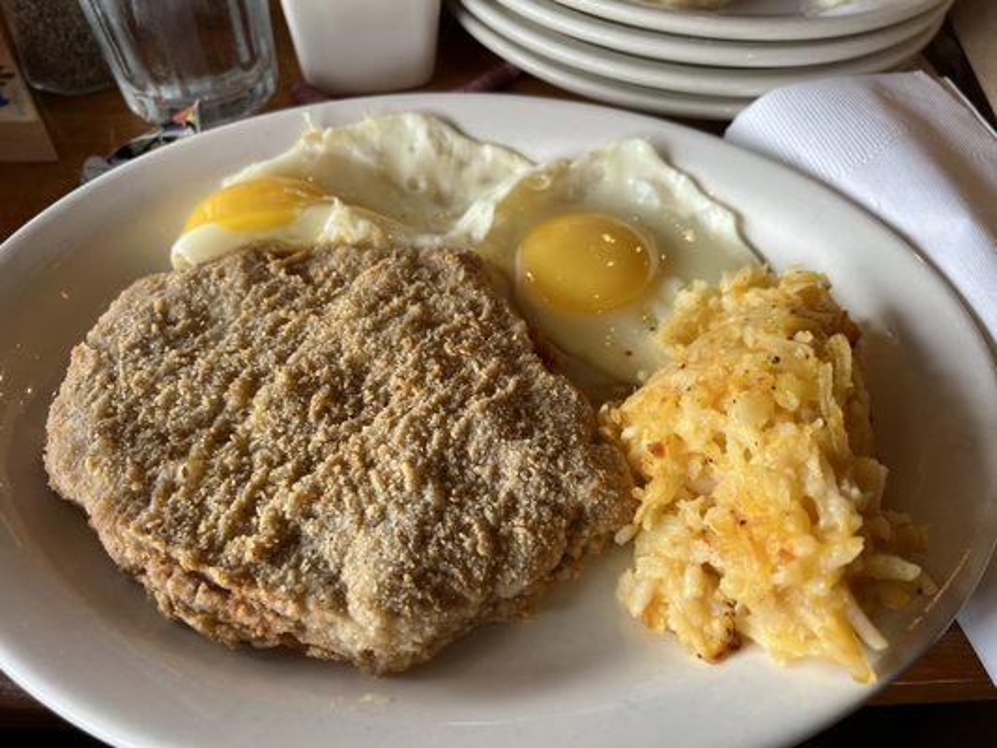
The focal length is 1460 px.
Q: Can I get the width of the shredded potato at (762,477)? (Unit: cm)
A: Around 6.6 centimeters
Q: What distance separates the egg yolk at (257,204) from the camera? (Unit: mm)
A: Around 476 millimeters
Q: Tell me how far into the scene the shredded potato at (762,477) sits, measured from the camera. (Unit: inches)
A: Around 15.3 inches
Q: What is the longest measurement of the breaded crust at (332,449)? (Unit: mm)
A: Around 166 millimeters
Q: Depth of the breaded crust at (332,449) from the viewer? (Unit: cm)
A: Around 41.4 centimeters
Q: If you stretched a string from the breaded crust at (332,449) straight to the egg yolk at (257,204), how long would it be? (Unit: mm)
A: Around 104 millimeters
